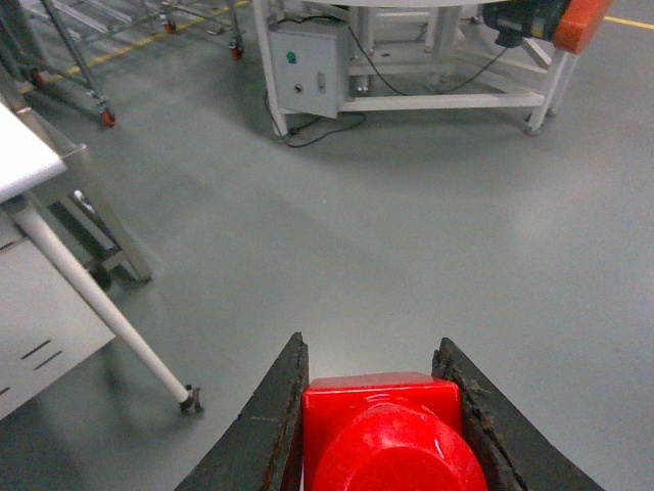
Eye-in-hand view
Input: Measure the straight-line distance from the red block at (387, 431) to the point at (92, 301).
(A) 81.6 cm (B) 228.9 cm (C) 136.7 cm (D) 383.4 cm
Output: A
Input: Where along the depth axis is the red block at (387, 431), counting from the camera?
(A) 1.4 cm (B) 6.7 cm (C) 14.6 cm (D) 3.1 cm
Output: B
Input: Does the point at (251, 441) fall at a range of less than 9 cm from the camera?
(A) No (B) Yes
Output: B
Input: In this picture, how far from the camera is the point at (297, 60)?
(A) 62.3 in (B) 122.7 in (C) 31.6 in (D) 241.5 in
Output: A
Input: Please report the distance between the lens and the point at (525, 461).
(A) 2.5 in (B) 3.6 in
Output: A
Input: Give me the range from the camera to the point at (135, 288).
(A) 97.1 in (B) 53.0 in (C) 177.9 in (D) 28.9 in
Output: B
